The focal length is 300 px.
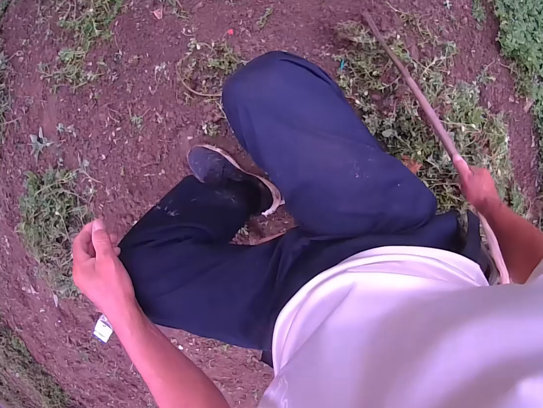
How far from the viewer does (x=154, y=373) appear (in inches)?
13.10

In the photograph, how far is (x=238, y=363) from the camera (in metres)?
1.09

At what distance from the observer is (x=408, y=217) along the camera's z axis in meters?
0.37

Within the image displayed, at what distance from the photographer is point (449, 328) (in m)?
0.18

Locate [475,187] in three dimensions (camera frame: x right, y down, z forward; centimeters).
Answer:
(39.0, -3.9, 49.0)

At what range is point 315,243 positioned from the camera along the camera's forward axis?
1.448ft

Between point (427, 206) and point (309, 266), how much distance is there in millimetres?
189

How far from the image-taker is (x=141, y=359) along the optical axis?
324 mm

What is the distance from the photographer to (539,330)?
5.00 inches

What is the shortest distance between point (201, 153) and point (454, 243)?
0.60m

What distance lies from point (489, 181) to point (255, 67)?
48.6cm

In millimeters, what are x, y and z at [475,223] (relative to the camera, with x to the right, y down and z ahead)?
(314, 27, 393)

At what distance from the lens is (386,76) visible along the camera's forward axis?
64.5 cm

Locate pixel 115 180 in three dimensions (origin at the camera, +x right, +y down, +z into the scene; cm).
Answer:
(-48.2, -7.8, 83.2)

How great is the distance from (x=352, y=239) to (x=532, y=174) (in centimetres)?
87.3

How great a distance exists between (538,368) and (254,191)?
2.138ft

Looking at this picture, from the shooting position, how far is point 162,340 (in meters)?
0.35
